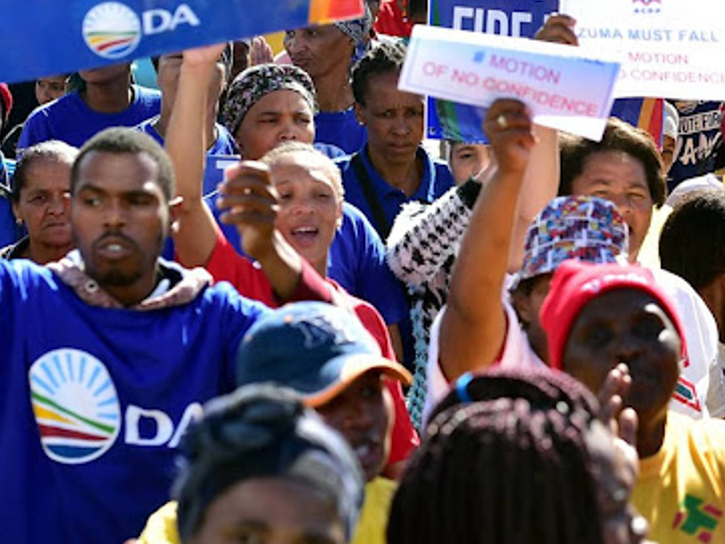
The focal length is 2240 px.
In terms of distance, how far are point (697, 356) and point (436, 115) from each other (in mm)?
1331

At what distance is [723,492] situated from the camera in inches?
159

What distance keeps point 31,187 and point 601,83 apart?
5.91 feet

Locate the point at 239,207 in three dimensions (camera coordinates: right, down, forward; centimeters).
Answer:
(-26, -14, 473)

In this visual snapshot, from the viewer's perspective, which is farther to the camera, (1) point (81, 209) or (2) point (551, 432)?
(1) point (81, 209)

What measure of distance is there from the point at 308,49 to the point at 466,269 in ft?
12.6

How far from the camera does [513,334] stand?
463cm

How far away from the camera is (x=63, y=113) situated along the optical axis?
7.43 m

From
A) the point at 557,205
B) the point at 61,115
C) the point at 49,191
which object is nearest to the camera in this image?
the point at 557,205

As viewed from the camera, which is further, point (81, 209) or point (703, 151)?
point (703, 151)

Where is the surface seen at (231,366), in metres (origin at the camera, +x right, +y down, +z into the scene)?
(-0.26, 0.19, 4.49)

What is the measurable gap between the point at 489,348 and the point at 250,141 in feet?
7.92

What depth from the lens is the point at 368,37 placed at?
9.53m

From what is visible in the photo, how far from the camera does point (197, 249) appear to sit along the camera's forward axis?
16.8 ft

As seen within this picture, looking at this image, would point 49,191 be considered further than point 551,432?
Yes

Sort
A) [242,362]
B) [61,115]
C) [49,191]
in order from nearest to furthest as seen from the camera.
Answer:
[242,362] < [49,191] < [61,115]

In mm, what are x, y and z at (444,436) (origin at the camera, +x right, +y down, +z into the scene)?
(120, 239, 3251)

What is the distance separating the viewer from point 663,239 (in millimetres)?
5945

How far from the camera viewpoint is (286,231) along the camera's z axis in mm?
5506

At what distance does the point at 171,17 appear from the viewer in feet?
16.0

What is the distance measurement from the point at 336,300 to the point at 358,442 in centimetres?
101

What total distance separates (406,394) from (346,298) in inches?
35.0

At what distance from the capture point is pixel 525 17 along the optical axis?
7.36m
